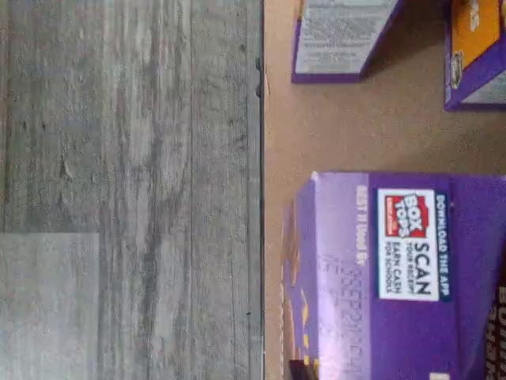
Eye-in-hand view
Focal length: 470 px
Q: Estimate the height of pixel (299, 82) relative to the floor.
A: Its height is 74 mm.
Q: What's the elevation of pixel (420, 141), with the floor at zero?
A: It's 71 mm up.
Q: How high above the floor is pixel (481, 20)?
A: Its height is 135 mm.
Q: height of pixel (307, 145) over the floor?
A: It's 70 mm up.
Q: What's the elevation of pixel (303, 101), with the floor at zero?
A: It's 70 mm up.
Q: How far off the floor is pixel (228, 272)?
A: It's 0 mm up.
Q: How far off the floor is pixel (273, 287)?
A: It's 69 mm up.
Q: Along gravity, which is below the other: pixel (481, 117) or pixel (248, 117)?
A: It's pixel (248, 117).
